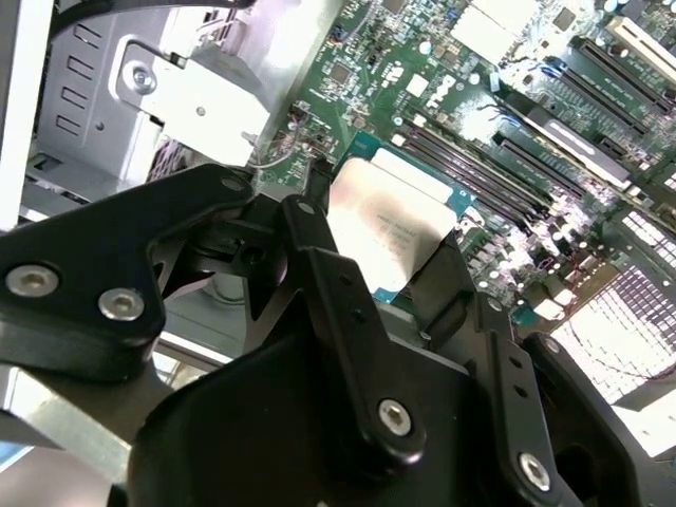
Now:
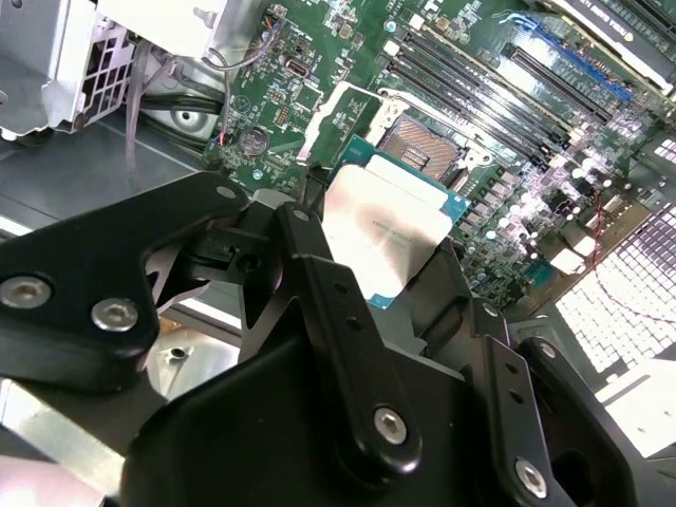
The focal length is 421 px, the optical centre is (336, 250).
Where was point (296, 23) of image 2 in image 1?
[317, 115]
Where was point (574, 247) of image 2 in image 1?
[554, 298]
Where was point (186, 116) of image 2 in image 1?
hidden
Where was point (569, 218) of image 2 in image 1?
[551, 272]
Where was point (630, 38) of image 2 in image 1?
[592, 152]
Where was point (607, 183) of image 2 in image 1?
[583, 244]
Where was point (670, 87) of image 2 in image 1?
[626, 184]
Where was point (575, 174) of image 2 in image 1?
[555, 237]
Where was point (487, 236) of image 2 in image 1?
[480, 284]
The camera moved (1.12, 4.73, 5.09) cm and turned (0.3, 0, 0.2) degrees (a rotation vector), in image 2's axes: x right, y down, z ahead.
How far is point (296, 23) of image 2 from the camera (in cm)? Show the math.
Same point in image 1: (317, 115)
Lens distortion: small
With the camera's turn undone = (317, 115) rotated by (-0.3, 0, -0.2) degrees = (317, 117)
Shift in y = 117 − 23 = 94 px
Pixels from centre = 117 − 250 = -133 px
Depth = (focal length × move down − pixels from centre × move ahead) ÷ shift = (421 × 4.73 − (-133) × 5.09) ÷ 94 = (1991.33 − (-676.97)) ÷ 94 = 2668.3 ÷ 94 = 28.4 cm
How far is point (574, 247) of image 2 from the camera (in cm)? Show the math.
Same point in image 1: (554, 298)
Lens distortion: small
With the camera's turn undone = (554, 298) rotated by (-0.3, 0, -0.2) degrees = (554, 299)
Shift in y = 299 − 247 = 52 px
Pixels from centre = 299 − 250 = 49 px
Depth = (focal length × move down − pixels from centre × move ahead) ÷ shift = (421 × 4.73 − 49 × 5.09) ÷ 52 = (1991.33 − 249.41) ÷ 52 = 1741.92 ÷ 52 = 33.5 cm
